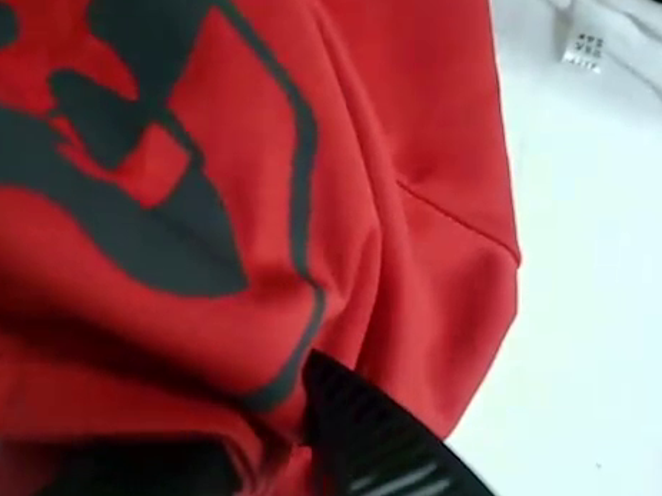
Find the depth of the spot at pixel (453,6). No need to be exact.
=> 7 inches
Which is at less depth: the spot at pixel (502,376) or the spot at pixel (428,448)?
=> The spot at pixel (428,448)
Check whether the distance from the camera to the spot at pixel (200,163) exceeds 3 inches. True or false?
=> True
